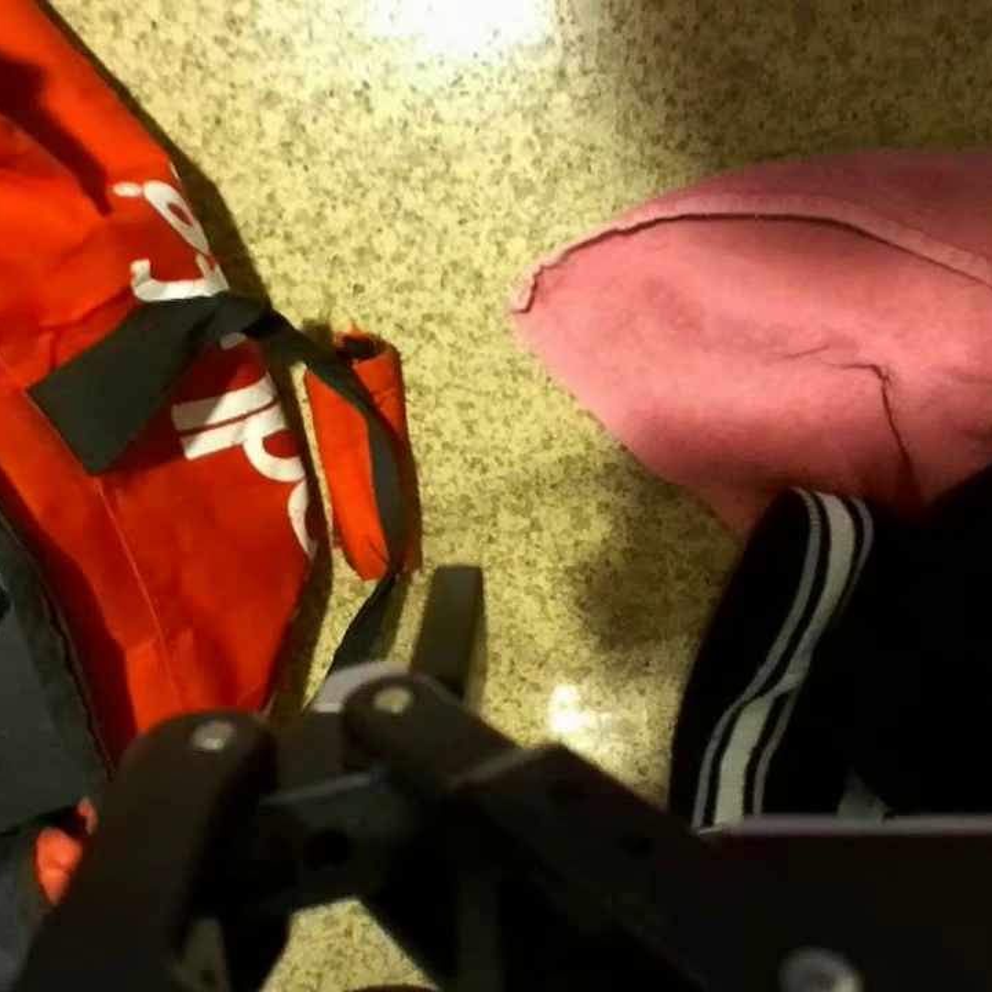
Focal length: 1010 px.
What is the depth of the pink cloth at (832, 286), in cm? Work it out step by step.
Actual size ~ 14.8 cm
Edges: (814, 159), (864, 497)
Size in pixels = sqrt((864 - 814)**2 + (497 - 159)**2) = 342 px
Distance from the camera = focal length * actual size / size in pixels = 1010 * 14.8 / 342 = 43.7 cm
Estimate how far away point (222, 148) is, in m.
0.421
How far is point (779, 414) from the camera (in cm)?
44.3
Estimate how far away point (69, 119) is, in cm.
36.5
